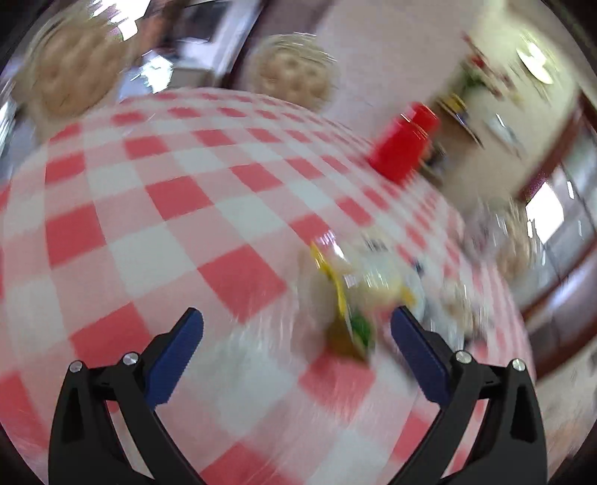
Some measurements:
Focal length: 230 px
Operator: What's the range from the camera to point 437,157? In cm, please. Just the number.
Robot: 111.2
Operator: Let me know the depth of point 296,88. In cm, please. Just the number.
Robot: 101.0
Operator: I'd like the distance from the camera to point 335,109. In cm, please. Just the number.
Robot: 126.8
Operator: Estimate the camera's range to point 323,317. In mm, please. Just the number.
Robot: 191
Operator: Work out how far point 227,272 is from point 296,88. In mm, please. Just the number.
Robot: 1189
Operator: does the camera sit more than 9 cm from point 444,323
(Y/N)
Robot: Y.
